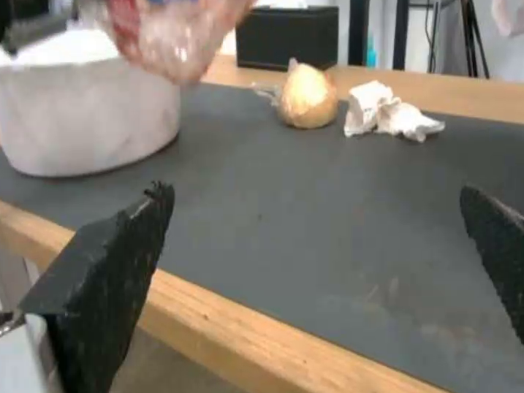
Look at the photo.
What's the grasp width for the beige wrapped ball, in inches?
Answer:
That'd be about 3.0 inches.
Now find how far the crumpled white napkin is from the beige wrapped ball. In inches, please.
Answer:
Around 4.2 inches, point to point.
